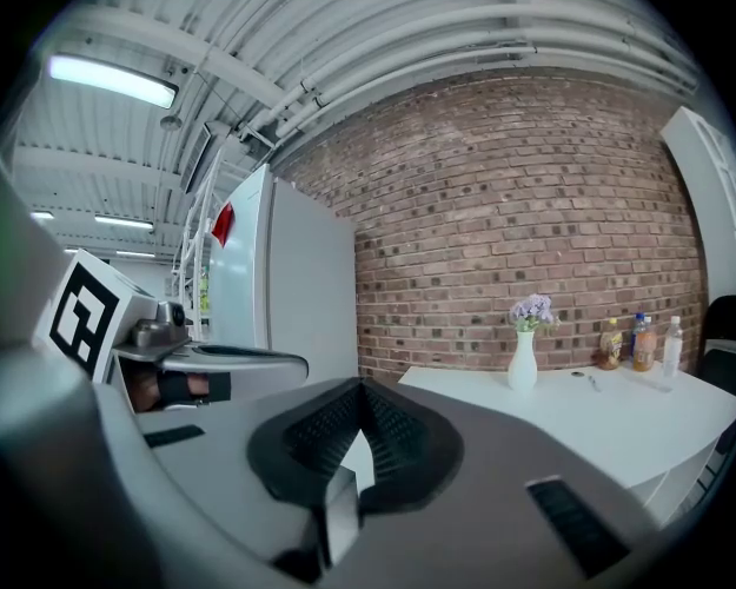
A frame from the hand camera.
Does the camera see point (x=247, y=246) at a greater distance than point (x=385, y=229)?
no

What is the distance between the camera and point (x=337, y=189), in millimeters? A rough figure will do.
1093 millimeters

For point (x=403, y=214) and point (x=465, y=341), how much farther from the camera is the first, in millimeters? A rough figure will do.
151 millimeters

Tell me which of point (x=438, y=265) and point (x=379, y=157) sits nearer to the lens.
point (x=438, y=265)

